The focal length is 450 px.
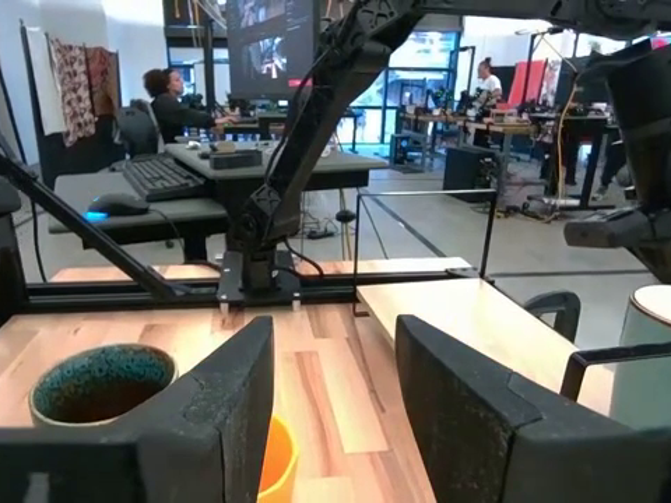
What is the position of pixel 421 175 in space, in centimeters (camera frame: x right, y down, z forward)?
(93.8, -84.2, 512.3)

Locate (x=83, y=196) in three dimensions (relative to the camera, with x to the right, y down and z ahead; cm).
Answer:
(-58.8, -12.9, 100.7)

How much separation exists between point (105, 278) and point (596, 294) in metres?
2.843

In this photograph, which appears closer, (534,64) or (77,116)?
(77,116)

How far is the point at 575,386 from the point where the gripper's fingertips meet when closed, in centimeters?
19.9

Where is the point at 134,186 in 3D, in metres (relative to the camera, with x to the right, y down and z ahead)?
(-0.491, -0.159, 1.071)

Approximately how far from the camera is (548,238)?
148.88 inches

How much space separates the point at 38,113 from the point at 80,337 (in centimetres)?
345.3

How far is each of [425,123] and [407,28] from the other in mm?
4804

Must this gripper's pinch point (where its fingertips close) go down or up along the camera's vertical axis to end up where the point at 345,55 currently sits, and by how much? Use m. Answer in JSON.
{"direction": "up", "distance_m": 0.230}

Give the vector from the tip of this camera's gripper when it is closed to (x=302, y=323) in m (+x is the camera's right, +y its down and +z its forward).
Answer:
(-0.049, 0.083, 0.534)

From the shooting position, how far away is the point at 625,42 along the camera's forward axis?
382 mm

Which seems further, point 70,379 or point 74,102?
point 74,102

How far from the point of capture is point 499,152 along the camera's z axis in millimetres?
4309

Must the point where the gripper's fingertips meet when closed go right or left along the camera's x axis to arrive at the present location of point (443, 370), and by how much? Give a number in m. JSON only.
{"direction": "right", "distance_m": 0.018}

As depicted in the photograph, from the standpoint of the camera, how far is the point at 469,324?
572mm

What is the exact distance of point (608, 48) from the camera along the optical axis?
15.08 inches

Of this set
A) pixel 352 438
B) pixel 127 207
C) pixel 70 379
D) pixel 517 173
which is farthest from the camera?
pixel 517 173

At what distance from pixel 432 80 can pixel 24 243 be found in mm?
4851

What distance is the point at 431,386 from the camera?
86mm

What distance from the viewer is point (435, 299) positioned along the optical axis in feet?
2.100

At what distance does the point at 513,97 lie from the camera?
15.047ft

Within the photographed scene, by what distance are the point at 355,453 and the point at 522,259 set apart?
3140 millimetres

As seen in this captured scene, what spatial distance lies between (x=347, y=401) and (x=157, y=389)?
0.684 feet

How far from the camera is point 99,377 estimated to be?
34.9cm

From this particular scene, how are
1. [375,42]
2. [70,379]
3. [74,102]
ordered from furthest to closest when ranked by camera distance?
[74,102]
[375,42]
[70,379]

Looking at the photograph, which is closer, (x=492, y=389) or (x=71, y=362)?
(x=492, y=389)
